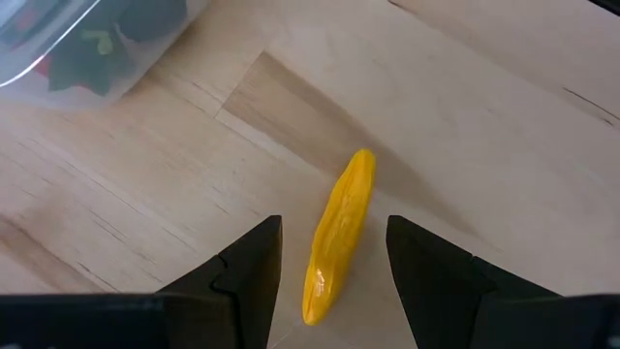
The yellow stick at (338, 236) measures 0.6 in across.
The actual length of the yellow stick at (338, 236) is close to 2.7 in.
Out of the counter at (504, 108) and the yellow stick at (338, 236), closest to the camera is the yellow stick.
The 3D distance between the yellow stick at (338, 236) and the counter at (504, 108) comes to 3.7 in.
